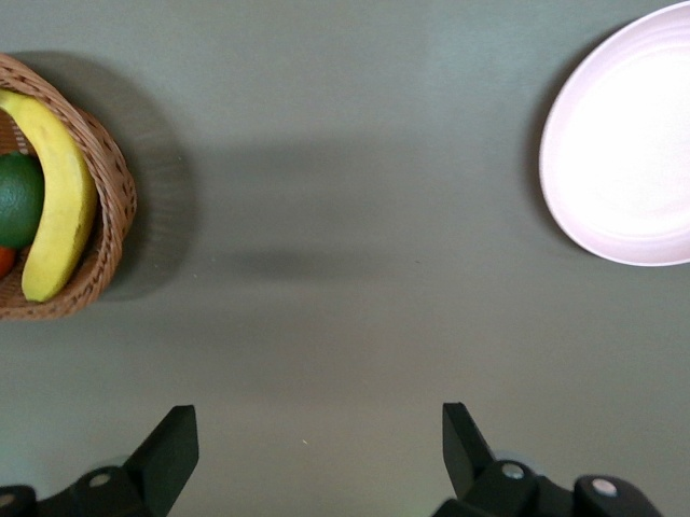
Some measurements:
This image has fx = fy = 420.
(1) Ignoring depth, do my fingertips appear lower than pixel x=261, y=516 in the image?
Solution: No.
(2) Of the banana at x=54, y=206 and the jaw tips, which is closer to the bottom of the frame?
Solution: The jaw tips are nearer the bottom of the frame than the banana at x=54, y=206.
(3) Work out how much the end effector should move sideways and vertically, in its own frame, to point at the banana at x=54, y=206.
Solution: Move 247mm left and 84mm up.
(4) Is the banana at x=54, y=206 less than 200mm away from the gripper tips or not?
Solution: no
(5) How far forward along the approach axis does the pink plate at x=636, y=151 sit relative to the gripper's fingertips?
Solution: Looks like 188mm.
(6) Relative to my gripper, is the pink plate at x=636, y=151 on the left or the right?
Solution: My answer: right.
